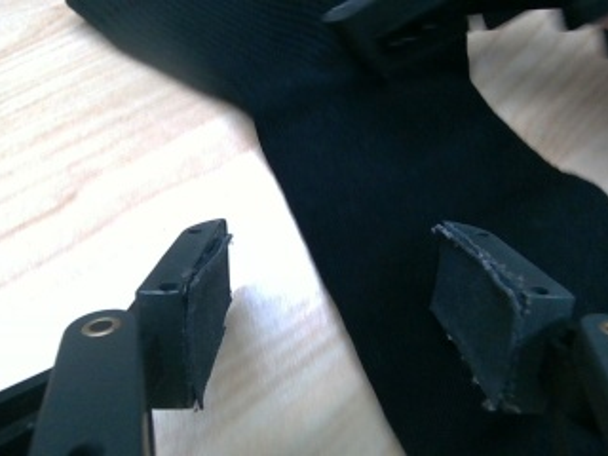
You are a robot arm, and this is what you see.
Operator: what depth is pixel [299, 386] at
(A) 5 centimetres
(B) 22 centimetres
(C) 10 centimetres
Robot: (C) 10 centimetres
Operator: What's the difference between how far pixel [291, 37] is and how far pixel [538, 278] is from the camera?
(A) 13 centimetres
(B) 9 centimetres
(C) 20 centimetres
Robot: (B) 9 centimetres
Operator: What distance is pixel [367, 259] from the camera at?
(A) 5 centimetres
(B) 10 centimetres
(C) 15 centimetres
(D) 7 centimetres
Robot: (B) 10 centimetres
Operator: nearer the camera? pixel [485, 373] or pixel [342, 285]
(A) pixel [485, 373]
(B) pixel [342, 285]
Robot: (A) pixel [485, 373]
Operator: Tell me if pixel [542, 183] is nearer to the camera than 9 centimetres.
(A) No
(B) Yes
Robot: (A) No
